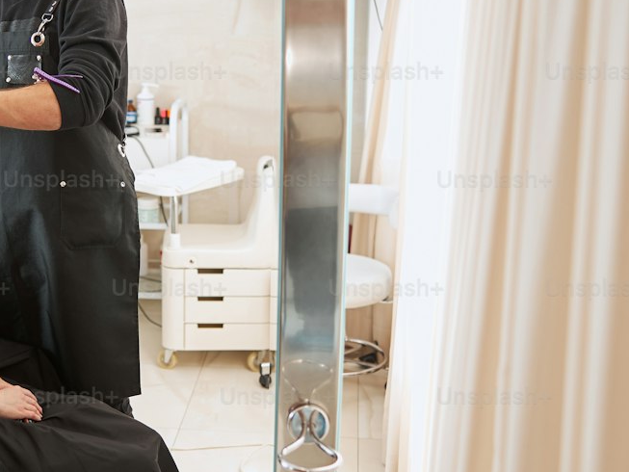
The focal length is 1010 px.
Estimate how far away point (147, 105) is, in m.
4.344
